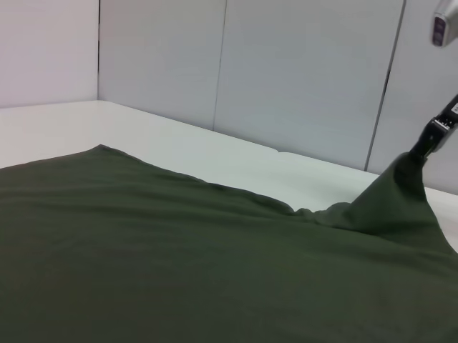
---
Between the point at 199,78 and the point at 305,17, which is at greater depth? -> point at 199,78
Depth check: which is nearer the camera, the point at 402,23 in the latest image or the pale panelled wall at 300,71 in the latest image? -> point at 402,23 in the latest image
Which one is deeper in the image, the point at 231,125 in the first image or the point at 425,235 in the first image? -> point at 231,125 in the first image
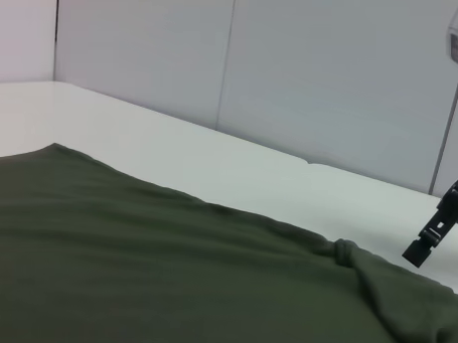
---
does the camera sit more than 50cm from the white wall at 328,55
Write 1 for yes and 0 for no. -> 1
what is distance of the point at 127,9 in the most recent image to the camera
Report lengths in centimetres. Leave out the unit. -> 112.7
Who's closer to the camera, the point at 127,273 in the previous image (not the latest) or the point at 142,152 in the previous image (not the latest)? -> point at 127,273 in the previous image (not the latest)
